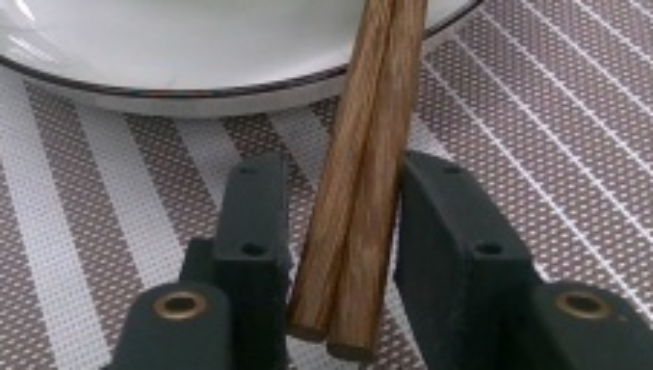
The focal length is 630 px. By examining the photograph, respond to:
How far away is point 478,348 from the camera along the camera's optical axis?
0.262ft

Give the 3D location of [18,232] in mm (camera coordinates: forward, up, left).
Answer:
(152, -12, 77)

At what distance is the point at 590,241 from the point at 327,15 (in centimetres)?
9.1

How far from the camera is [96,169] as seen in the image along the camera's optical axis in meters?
0.162

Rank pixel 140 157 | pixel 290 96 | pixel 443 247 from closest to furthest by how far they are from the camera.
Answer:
1. pixel 443 247
2. pixel 290 96
3. pixel 140 157

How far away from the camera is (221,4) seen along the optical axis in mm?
183

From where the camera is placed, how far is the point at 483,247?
0.258 feet

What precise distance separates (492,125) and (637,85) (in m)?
0.042

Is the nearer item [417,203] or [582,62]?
[417,203]

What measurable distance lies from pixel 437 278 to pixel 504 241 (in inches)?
0.42

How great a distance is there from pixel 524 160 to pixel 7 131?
0.140 metres

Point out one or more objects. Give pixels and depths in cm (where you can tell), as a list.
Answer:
- striped placemat [648, 85]: 17.3 cm
- chopsticks [377, 114]
- saucer [102, 27]: 17.8 cm

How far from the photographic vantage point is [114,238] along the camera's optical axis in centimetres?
15.0

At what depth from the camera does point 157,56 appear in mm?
171

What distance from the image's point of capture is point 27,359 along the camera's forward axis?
0.133 metres

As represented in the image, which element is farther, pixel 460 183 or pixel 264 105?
pixel 264 105

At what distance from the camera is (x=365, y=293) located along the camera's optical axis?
0.293 ft

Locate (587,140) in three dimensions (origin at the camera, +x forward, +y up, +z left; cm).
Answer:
(16.3, 1.1, -6.6)
